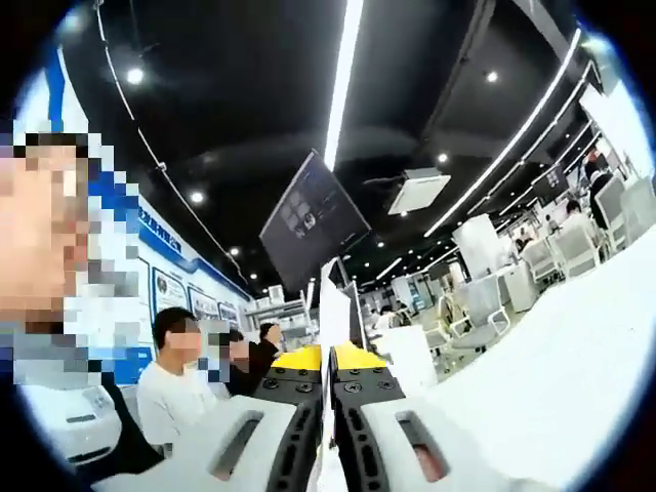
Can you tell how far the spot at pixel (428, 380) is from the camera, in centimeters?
160.4 cm
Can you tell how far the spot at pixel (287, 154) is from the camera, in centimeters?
230.5 cm
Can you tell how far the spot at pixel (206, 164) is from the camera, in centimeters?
200.8 cm
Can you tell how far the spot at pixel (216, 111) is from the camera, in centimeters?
151.2 cm
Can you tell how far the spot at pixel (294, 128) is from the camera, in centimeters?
201.7 cm
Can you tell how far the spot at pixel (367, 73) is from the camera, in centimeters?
154.8 cm
